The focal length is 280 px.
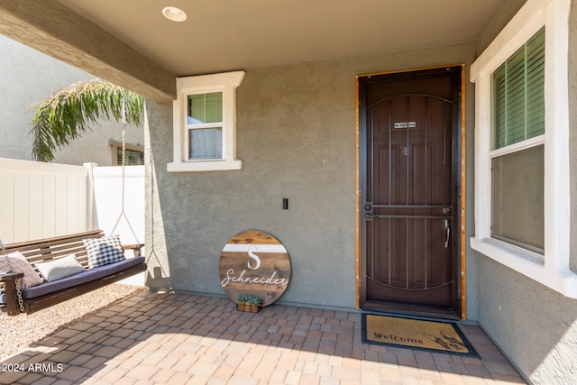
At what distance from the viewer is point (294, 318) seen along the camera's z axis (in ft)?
10.2

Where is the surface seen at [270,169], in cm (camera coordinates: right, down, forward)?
(-22, -29, 351)

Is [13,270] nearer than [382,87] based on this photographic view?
Yes

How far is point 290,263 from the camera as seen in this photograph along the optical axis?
11.2 ft

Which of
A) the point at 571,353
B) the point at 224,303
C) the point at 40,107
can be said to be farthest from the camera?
the point at 40,107

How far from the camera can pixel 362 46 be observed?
3014 mm

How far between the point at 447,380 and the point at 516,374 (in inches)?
22.0

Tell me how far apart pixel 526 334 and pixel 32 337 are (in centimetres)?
431

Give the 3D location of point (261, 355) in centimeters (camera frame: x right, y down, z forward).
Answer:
(-24, 141, 245)

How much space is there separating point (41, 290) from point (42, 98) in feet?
19.6

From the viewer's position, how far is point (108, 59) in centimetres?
274

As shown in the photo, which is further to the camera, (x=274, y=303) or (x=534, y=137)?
(x=274, y=303)

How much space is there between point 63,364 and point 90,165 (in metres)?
3.98

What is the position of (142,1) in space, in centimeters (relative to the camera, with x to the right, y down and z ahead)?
(-118, -155, 229)

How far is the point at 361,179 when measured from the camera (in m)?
3.22

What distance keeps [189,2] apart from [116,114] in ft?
12.7

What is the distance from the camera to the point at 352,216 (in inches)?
128

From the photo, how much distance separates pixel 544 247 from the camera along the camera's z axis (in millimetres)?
1796

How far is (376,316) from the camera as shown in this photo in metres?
3.15

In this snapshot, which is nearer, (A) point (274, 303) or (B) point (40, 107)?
(A) point (274, 303)

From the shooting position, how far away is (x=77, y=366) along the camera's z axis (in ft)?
7.56

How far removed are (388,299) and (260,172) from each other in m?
2.12

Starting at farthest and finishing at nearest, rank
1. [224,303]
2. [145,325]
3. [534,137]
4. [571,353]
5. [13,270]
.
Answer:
[224,303] > [145,325] > [13,270] > [534,137] > [571,353]
